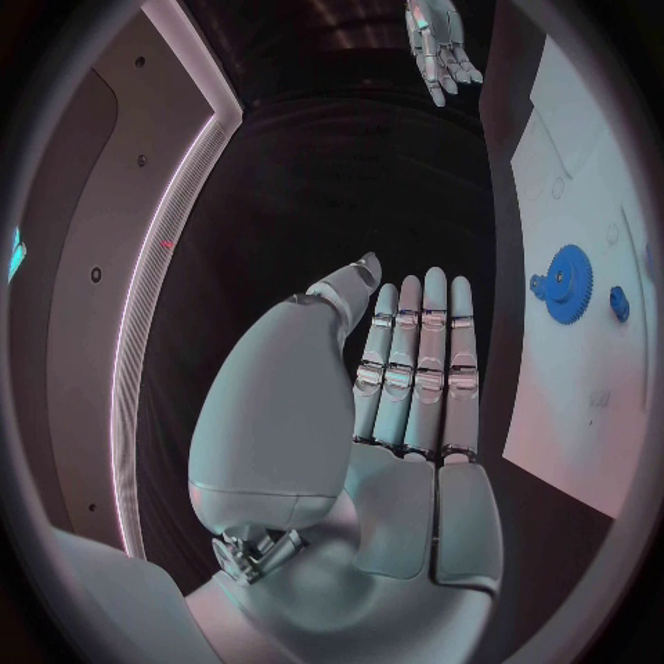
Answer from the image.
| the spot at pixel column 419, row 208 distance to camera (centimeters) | 50 |
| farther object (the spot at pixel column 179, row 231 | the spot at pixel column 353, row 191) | spot at pixel column 179, row 231 |
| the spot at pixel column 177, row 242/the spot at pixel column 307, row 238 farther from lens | spot at pixel column 177, row 242 |
